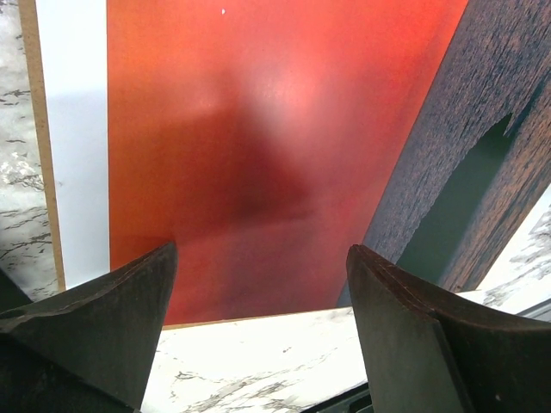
1. Along the viewing direction, how far away is the surface at (263, 281)? Use cm. Roughly is fine. Write numbers in words.
nineteen centimetres
2. Between the surface at (162, 70) and the surface at (225, 377), which is at greater depth?
the surface at (225, 377)
3. Depth estimate for the surface at (58, 309), please. Use cm. Roughly is fine. Write numbers in words.
eight centimetres
4. Find the depth of the surface at (22, 100). Use cm. Roughly is fine. Write numbers in words.
eleven centimetres
